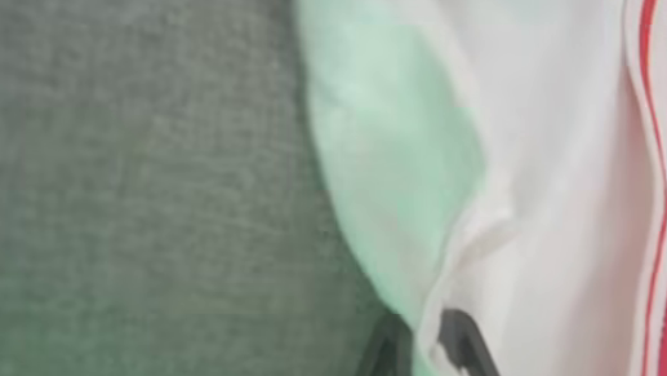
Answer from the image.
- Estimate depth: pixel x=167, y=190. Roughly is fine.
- About 0.11 m from the camera.
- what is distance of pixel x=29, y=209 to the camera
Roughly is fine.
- 0.10 m from the camera.
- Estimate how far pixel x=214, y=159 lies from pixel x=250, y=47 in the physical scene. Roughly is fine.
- It's about 0.02 m.
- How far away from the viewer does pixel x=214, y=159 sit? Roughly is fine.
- About 0.11 m from the camera.
